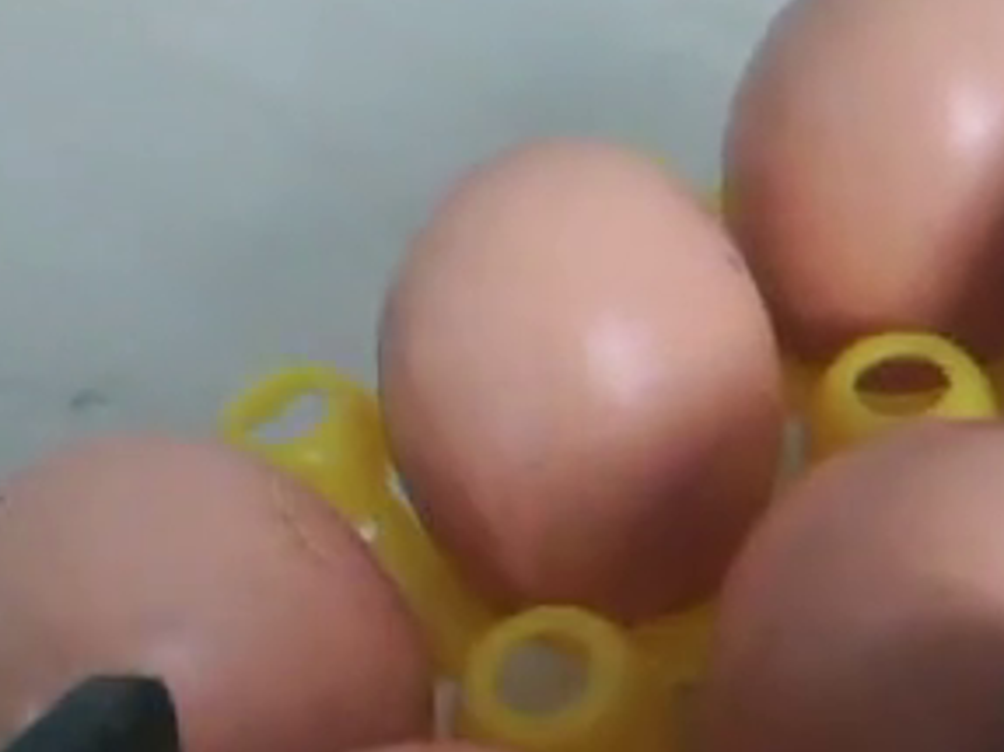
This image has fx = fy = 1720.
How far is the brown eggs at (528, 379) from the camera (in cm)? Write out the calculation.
Actual span ≈ 4.1 cm
Opposite edges: (379, 379), (778, 379)
Apparent span = 778 - 379 = 399 px
Distance = focal length * actual span / apparent span = 1720 * 4.1 / 399 = 17.7 cm
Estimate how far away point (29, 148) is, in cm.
31.9
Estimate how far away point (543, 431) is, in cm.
16.7
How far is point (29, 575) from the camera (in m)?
0.153
